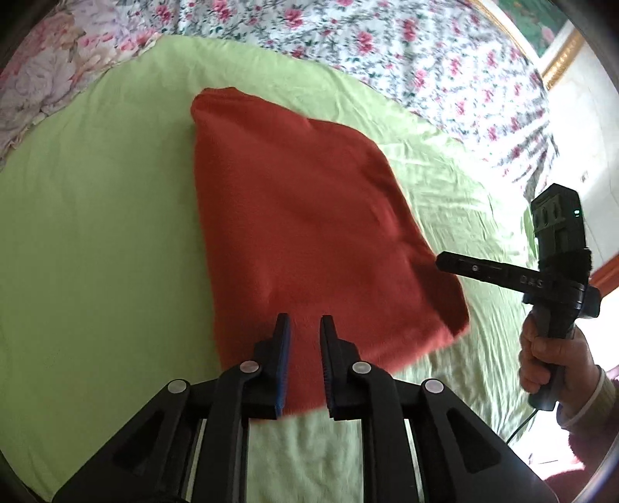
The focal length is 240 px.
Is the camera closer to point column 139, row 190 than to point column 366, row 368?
no
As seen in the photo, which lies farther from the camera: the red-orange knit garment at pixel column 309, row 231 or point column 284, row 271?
the red-orange knit garment at pixel column 309, row 231
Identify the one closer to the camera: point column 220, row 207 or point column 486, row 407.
point column 220, row 207
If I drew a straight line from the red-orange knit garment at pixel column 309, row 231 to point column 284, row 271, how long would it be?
about 4.3 cm
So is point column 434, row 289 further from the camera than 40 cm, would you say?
no
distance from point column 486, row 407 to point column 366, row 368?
about 30.7 cm
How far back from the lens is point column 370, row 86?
about 39.3 cm
